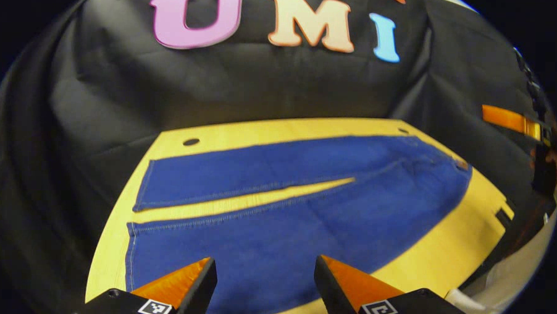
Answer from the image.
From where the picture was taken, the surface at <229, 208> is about 311 mm away.
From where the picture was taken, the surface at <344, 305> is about 67 mm away.
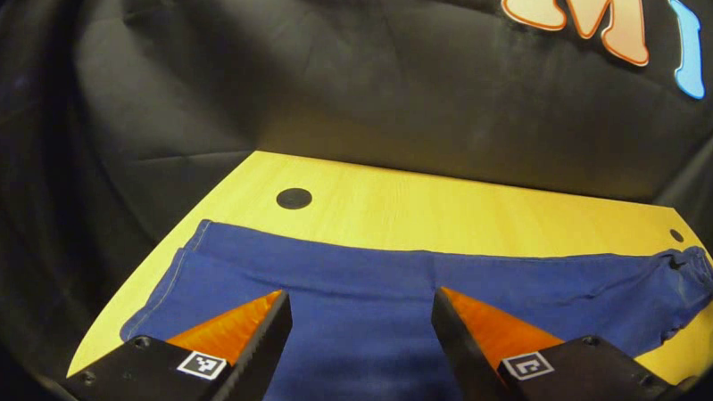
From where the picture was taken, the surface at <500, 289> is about 295 mm away.
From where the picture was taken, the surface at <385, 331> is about 250 mm away.
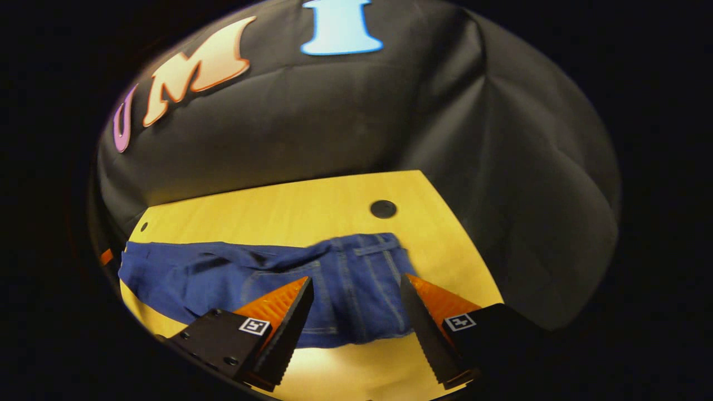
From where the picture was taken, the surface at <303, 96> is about 288 mm away.
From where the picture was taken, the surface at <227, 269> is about 202 mm away.
